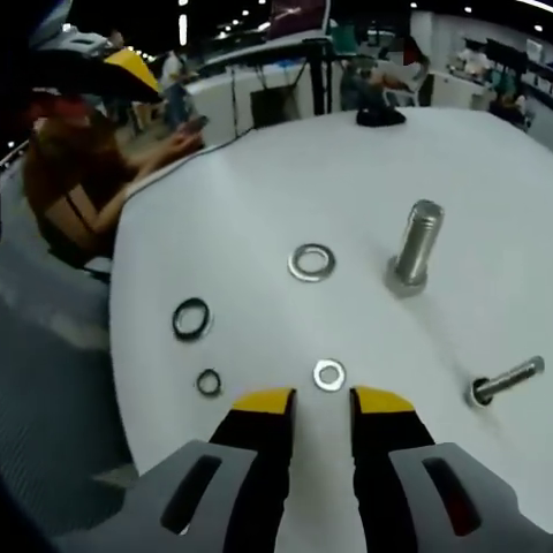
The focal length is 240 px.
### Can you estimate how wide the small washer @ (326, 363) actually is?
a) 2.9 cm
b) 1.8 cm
b

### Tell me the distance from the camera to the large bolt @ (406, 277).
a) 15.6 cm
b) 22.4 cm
a

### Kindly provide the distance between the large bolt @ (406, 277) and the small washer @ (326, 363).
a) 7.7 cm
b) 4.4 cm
a

